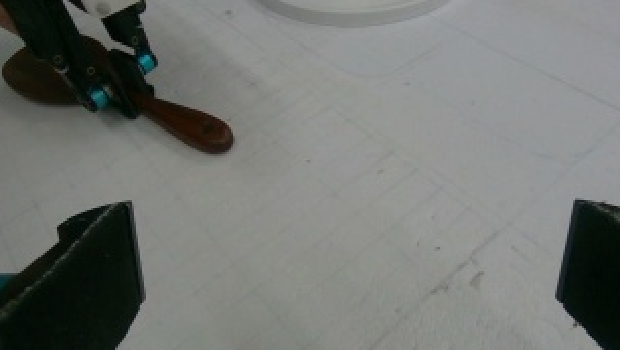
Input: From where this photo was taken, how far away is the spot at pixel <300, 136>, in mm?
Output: Its depth is about 290 millimetres.
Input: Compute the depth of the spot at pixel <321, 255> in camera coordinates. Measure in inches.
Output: That's 9.1 inches.
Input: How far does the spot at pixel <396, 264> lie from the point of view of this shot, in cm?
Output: I'd estimate 22.5 centimetres.
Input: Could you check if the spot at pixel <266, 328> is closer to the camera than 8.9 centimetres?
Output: Nope.
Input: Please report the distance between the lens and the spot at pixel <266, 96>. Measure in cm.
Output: It's roughly 31.9 centimetres from the lens.
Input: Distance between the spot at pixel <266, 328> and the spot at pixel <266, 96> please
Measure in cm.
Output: Estimated: 17.2 centimetres.
